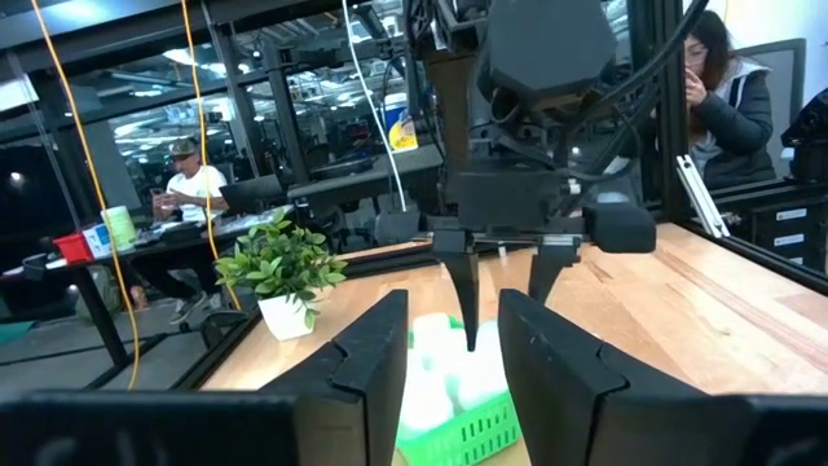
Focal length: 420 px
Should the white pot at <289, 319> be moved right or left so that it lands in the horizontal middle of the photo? Right.
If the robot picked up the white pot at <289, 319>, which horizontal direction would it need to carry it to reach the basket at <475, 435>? Right.
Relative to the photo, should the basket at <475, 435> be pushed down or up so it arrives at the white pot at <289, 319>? Up.
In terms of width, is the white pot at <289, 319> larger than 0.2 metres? No.
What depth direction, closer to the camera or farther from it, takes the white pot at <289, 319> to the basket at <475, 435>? Closer.
